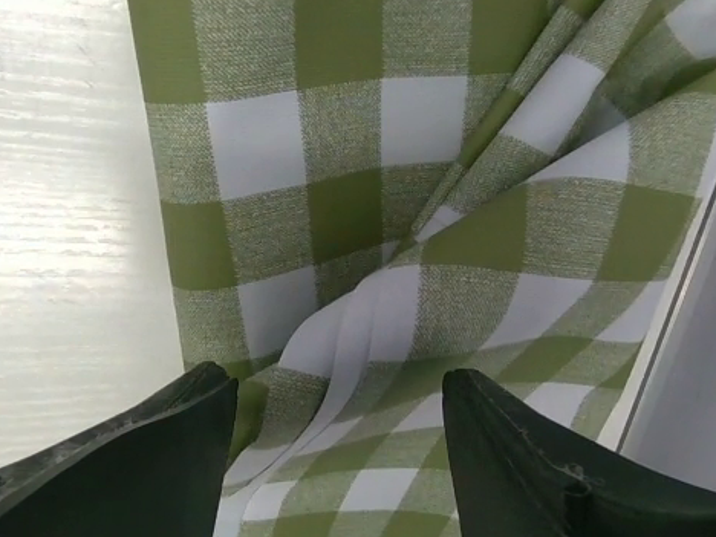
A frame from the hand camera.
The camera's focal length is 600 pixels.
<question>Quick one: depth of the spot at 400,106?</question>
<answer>165 millimetres</answer>
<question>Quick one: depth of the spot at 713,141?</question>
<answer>152 millimetres</answer>
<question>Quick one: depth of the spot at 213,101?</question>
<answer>145 millimetres</answer>
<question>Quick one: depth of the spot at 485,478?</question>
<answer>104 millimetres</answer>
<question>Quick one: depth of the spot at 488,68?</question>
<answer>166 millimetres</answer>
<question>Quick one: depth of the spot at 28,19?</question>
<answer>145 millimetres</answer>
